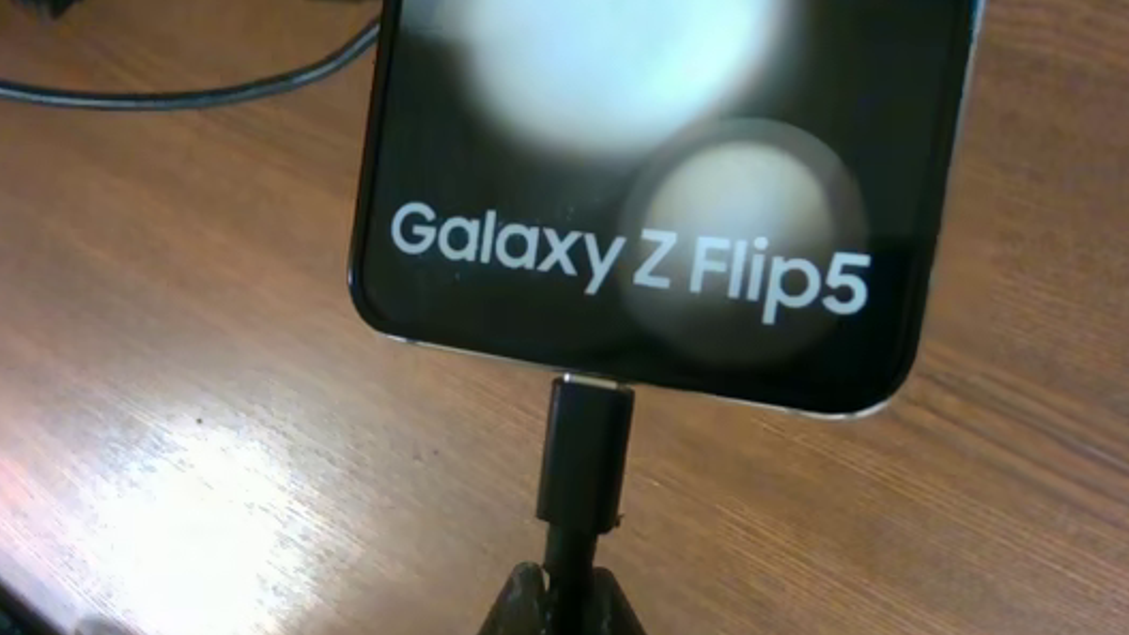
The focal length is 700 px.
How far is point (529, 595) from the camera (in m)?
0.081
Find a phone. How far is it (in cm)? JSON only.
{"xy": [668, 125], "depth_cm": 8.0}
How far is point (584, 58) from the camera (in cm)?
8.2
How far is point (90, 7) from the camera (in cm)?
48.0
